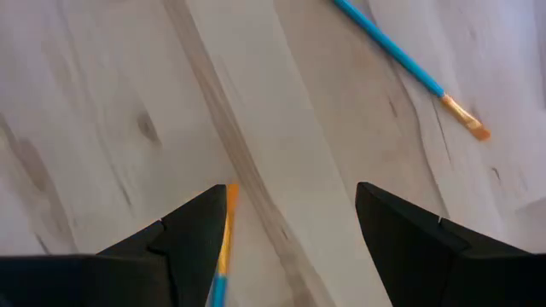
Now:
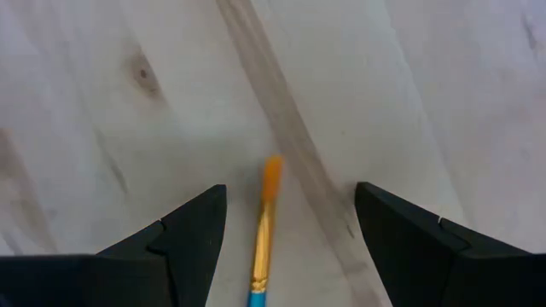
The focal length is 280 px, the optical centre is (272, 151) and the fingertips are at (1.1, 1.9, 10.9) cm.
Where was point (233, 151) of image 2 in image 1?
[206, 179]
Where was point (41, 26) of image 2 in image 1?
[72, 90]
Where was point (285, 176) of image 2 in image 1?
[241, 197]
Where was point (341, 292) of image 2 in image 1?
[279, 277]
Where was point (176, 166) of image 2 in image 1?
[167, 188]
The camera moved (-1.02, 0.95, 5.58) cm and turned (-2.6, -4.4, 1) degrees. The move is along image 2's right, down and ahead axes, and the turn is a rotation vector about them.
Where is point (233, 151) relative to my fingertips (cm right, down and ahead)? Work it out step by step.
Match in image 1: (206, 179)
Lens distortion: small
Without the rotation = (206, 179) rotated by (2.6, 4.4, -1) degrees = (229, 167)
Disparity in y = 167 - 151 = 16 px
Pixels from centre = 167 - 151 = 16 px
Depth = (focal length · move down - pixels from centre · move ahead) / disparity = (280 · 0.95 - 16 · 5.58) / 16 = (266 - 89.28) / 16 = 176.72 / 16 = 11.0 cm
Right of the camera = (x - centre x) · depth / focal length = (233 - 272) · 11.0 / 280 = -1.5 cm
Down from the camera = (y - centre y) · depth / focal length = (151 - 151) · 11.0 / 280 = 0.0 cm
From the fingertips = (right, down, depth) - fingertips = (-1.5, 0.0, 11.0) - (1.1, 1.9, 10.9) = (-2.6, -1.9, 0.1) cm
Between the fingers? maybe
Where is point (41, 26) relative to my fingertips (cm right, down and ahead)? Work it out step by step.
Match in image 1: (72, 90)
Lens distortion: small
Without the rotation = (72, 90) rotated by (2.6, 4.4, -1) degrees = (100, 83)
Disparity in x = 100 - 41 = 59 px
Pixels from centre = 100 - 272 = -172 px
Depth = (focal length · move right - pixels from centre · move ahead) / disparity = (280 · (-1.02) - (-172) · 5.58) / 59 = (-285.6 - (-959.76)) / 59 = 674.16 / 59 = 11.4 cm
Right of the camera = (x - centre x) · depth / focal length = (41 - 272) · 11.4 / 280 = -9.4 cm
Down from the camera = (y - centre y) · depth / focal length = (26 - 151) · 11.4 / 280 = -5.1 cm
From the fingertips = (right, down, depth) - fingertips = (-9.4, -5.1, 11.4) - (1.1, 1.9, 10.9) = (-10.5, -7.0, 0.5) cm
Between the fingers? no
